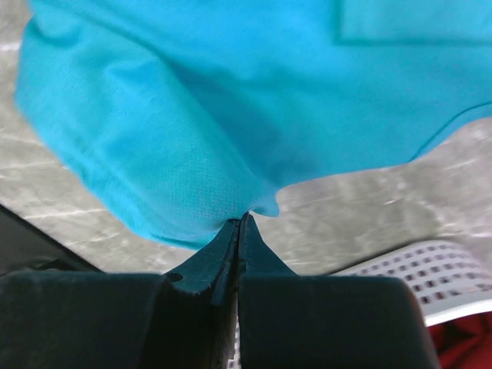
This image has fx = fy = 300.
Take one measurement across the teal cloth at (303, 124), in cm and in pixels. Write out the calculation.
Physical size: about 29.5 cm
Edges: (31, 124), (463, 124)
Size in the image = 463 - 31 = 432 px
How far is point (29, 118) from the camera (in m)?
0.188
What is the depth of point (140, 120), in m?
0.175
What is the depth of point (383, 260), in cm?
30.3
